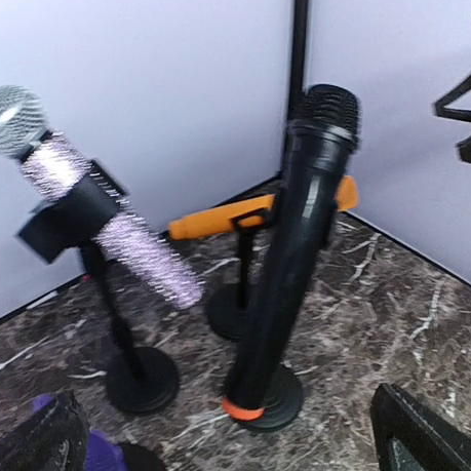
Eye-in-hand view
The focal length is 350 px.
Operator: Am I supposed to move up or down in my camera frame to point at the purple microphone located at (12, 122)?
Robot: up
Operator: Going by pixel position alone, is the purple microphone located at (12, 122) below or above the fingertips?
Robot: above
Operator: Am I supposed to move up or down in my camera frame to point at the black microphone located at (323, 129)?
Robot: up
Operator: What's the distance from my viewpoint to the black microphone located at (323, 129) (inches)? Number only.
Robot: 8.0
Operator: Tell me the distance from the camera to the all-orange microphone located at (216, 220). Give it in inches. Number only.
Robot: 16.9
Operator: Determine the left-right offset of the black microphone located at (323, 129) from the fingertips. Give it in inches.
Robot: 2.3 to the right
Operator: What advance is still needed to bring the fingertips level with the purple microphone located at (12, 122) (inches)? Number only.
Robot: 5.9
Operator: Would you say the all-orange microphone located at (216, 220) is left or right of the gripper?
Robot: left
